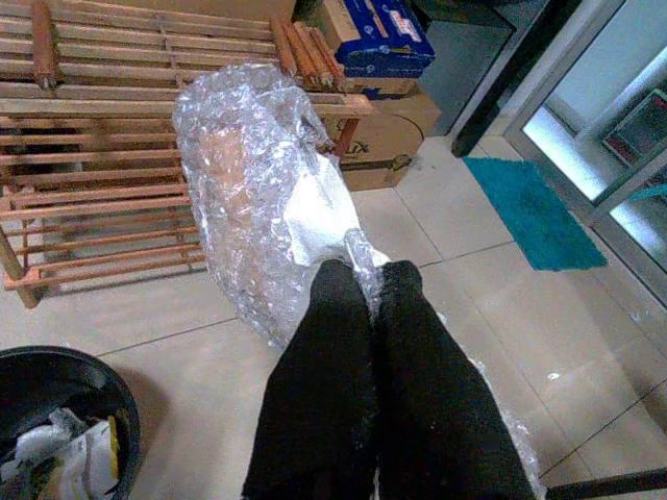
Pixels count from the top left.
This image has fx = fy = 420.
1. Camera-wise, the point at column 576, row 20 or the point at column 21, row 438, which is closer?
point at column 21, row 438
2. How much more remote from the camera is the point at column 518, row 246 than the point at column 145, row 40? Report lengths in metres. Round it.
0.68
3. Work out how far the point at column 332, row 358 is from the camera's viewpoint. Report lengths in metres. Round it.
0.06
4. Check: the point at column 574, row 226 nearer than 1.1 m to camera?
Nope.
